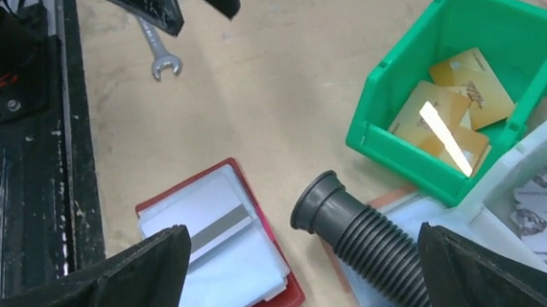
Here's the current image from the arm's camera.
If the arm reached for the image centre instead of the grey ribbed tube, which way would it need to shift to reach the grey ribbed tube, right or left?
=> right
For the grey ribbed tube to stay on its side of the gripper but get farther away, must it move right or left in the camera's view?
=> right
